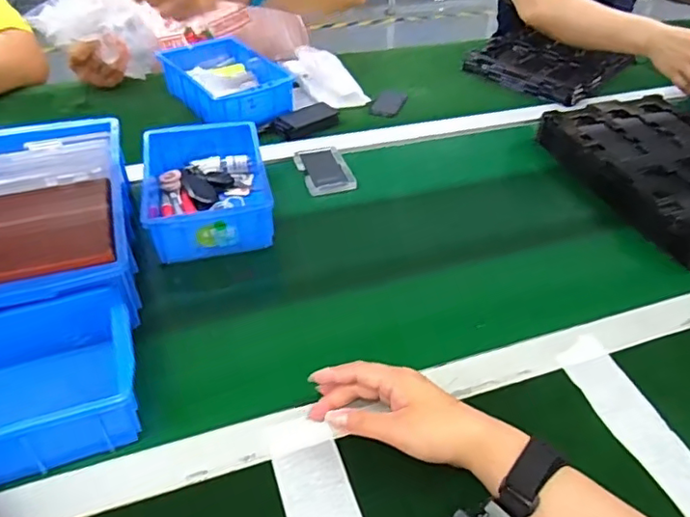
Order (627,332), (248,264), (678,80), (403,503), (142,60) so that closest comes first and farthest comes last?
(403,503) < (627,332) < (248,264) < (678,80) < (142,60)

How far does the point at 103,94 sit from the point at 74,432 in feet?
2.243

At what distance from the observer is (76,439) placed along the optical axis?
1.515 ft

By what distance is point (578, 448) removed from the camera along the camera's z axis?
0.475 m

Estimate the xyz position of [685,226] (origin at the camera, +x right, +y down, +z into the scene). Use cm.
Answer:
(40.8, -3.9, 66.4)

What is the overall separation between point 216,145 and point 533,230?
42.8 centimetres

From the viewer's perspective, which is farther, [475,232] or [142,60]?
[142,60]

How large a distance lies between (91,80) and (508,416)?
2.731 feet

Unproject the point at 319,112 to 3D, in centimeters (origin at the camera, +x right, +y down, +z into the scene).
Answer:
(-3.6, -22.4, 91.1)

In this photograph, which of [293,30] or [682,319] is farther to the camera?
[293,30]

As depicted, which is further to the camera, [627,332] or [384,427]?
[627,332]

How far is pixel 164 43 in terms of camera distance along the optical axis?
3.595ft

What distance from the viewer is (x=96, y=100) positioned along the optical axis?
38.15 inches

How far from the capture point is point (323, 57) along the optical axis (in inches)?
41.15

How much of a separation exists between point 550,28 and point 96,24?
0.777 metres

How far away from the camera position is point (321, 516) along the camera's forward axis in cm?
43.3

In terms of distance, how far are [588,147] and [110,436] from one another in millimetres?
684

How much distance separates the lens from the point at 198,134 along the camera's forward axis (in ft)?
2.571

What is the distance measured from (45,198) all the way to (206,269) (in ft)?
0.564

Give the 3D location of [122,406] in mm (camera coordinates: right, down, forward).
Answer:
(-170, 114, 469)

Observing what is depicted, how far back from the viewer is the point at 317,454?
0.469 metres

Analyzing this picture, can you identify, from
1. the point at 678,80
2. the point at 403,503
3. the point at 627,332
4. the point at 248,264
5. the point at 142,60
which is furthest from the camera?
the point at 142,60

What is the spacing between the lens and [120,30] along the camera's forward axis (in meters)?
0.974
